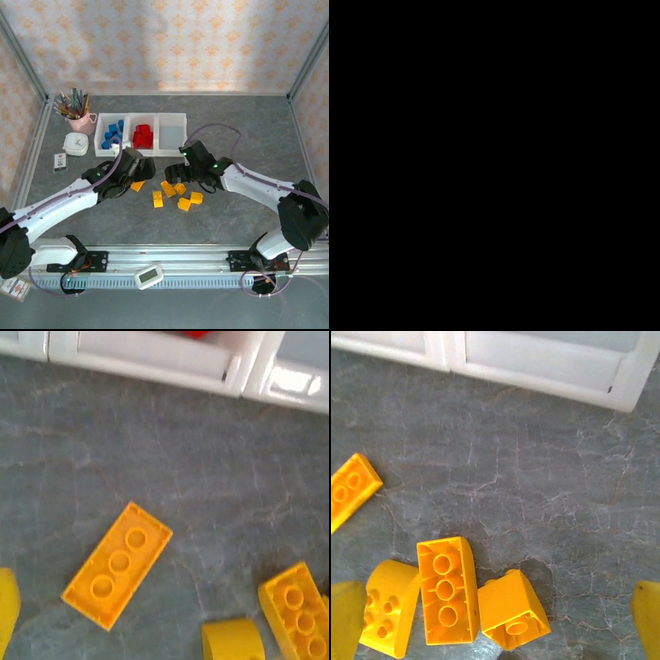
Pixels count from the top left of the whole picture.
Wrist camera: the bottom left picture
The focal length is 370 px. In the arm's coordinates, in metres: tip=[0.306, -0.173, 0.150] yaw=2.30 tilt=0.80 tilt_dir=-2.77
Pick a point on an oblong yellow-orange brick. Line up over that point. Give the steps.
Oblong yellow-orange brick: at (118, 566)
Going straight down, the gripper lands at: (123, 569)
Gap right in the picture ≈ -0.003 m
Gap up in the picture ≈ 0.003 m
Picture right, in the arm's axes = (cos(yaw), sin(yaw)) = (cos(2.30), sin(2.30)) = (-0.666, 0.746)
Picture up, in the arm's axes = (-sin(yaw), cos(yaw)) = (-0.746, -0.666)
Move = gap right × picture right + gap up × picture up = -0.003 × (-0.666, 0.746) + 0.003 × (-0.746, -0.666) = (0.000, -0.004) m
New position = tip + move = (0.306, -0.173) + (0.000, -0.004) = (0.306, -0.177) m
Distance to move = √(0.000² + (-0.004)²) = 0.004 m
Lined up to begin with (within 0.02 m)? 0.004 < 0.02, so yes
